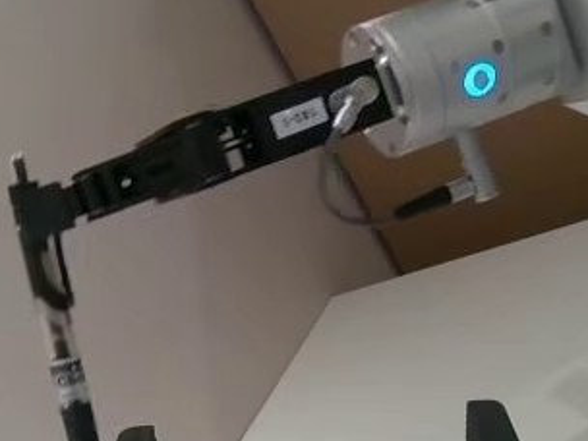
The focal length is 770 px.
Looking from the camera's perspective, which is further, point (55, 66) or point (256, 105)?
point (55, 66)

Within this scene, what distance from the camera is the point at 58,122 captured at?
24.92 inches

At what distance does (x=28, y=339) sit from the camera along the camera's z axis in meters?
0.554

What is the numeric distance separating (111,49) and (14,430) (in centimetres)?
35.4

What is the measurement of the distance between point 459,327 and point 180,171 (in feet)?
1.565

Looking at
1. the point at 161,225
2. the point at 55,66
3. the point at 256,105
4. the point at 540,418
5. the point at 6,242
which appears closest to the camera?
the point at 256,105

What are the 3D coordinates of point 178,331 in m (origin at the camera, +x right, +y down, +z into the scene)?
(-0.101, 0.097, 0.672)

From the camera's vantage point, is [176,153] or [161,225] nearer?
[176,153]

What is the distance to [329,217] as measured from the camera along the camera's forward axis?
0.925 m

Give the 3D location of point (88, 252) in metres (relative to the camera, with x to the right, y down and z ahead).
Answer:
(-0.168, 0.026, 0.620)

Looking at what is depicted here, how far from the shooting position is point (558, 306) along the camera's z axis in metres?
0.634

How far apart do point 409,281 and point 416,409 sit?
0.775 ft

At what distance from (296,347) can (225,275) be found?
4.70 inches

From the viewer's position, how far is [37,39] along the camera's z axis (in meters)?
0.638

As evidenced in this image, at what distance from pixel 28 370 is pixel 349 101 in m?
0.370

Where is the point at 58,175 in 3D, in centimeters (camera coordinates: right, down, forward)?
(-19.2, -3.7, 61.8)

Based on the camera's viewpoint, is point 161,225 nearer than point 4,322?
No

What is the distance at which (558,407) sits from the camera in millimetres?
521

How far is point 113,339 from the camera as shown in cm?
61.5

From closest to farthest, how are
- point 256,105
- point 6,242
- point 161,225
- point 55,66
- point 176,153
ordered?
point 176,153
point 256,105
point 6,242
point 55,66
point 161,225

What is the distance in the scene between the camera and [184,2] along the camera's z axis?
814 mm

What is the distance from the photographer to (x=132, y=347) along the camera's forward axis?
0.629 meters

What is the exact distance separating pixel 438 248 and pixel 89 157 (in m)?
0.452
